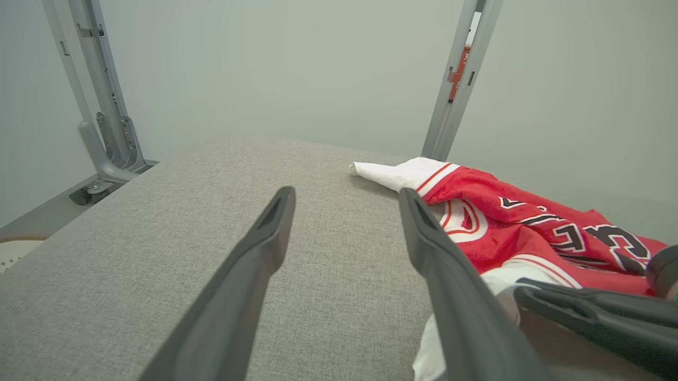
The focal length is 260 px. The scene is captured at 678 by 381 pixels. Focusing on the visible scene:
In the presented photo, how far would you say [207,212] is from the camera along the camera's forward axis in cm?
28.7

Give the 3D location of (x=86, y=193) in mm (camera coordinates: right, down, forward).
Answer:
(-784, 39, 778)

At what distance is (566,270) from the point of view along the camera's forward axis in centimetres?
17.7

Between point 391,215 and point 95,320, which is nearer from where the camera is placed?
point 95,320

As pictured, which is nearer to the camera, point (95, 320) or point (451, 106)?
point (95, 320)

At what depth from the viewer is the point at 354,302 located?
0.212 meters

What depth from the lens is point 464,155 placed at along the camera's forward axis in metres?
0.756

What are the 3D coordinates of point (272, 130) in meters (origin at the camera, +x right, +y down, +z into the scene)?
(-0.204, -0.157, 0.808)

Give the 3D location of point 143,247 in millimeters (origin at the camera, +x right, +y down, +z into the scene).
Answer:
(-186, 64, 243)

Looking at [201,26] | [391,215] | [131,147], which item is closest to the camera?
[391,215]

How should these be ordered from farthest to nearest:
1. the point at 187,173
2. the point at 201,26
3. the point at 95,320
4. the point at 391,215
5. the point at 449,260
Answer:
1. the point at 201,26
2. the point at 187,173
3. the point at 391,215
4. the point at 95,320
5. the point at 449,260

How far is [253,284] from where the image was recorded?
6.8 cm

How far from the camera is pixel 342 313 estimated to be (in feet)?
0.674

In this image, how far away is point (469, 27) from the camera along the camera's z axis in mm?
610

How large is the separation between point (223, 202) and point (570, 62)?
32.04 inches

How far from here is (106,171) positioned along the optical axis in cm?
80.0

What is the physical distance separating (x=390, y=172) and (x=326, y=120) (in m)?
0.489

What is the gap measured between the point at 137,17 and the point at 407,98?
2.550 ft

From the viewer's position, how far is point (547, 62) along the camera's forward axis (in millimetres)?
606

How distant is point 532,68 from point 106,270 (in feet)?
2.834

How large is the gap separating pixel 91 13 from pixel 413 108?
0.942 metres

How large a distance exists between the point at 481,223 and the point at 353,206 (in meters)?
0.142

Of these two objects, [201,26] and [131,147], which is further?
[131,147]
